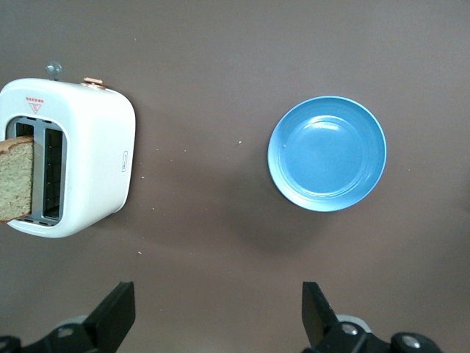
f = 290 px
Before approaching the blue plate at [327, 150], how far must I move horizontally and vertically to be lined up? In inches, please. right: 7 inches, then up: 3 inches
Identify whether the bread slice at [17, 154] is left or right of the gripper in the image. left
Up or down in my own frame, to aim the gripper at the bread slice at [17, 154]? up
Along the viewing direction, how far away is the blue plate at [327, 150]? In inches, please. approx. 20 inches
